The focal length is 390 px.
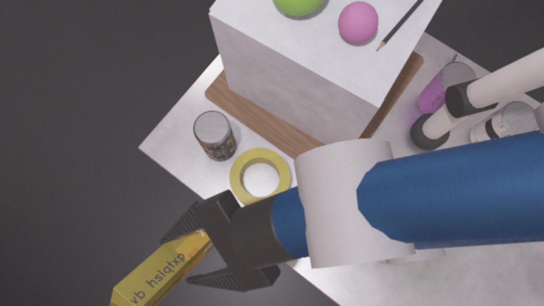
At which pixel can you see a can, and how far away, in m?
(440, 84), 0.717 m

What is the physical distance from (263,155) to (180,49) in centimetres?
126.0

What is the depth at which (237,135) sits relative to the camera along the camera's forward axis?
2.673 feet

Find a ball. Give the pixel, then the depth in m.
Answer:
[358, 22], 0.520 m

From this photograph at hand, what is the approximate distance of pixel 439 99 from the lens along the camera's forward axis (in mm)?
746

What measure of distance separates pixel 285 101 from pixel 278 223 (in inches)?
14.52

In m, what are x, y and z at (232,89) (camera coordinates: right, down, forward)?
(-0.082, -0.133, 0.830)

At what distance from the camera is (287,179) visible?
741 mm

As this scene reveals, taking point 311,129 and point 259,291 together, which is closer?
point 311,129

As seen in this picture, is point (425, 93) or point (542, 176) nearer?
point (542, 176)

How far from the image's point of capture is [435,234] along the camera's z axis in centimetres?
29.9

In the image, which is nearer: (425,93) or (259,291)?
(425,93)

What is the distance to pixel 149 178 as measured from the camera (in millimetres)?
1682

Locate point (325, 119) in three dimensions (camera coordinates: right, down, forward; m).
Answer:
(0.094, -0.058, 0.689)

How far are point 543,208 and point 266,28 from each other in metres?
0.434

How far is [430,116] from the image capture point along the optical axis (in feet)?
2.575

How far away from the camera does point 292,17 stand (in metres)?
0.581

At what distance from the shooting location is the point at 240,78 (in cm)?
74.5

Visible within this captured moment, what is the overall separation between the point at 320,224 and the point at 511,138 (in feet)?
0.525
